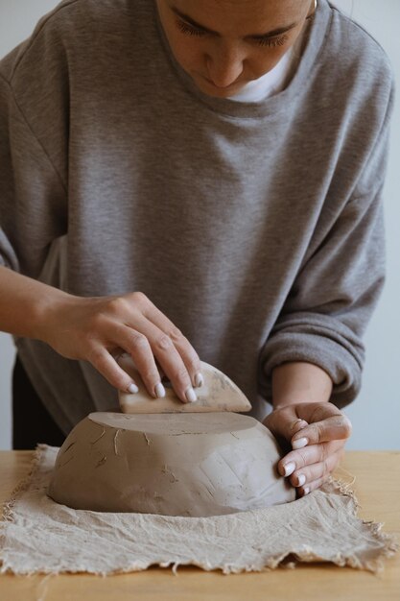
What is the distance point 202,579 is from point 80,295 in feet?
2.14

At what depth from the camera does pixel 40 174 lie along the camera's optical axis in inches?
51.9

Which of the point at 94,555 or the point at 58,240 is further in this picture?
the point at 58,240

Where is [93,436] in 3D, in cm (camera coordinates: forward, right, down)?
(101, -13, 17)

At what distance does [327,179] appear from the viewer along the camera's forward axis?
1.33 metres

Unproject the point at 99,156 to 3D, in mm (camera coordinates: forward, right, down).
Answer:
(1310, -162, -230)

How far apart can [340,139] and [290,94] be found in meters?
0.11

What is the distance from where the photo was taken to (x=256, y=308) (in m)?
1.38

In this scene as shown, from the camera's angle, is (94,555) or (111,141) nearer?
(94,555)

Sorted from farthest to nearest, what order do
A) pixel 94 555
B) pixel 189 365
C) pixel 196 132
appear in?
pixel 196 132 > pixel 189 365 > pixel 94 555

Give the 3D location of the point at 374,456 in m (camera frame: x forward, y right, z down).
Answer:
(1.28, 0.27, 0.24)

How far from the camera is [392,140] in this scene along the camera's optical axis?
213 centimetres

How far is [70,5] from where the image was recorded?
1.30m

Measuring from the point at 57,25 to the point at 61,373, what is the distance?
0.60 metres

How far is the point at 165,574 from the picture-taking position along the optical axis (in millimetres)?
833

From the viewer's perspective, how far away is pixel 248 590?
0.80 metres

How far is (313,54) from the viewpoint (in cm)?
132

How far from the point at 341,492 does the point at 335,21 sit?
29.8 inches

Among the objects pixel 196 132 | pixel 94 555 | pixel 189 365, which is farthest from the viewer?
pixel 196 132

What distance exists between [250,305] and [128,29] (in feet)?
1.61

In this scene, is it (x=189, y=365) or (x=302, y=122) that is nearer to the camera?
(x=189, y=365)

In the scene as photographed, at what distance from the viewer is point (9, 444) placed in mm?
2236

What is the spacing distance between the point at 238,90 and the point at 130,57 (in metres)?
0.23
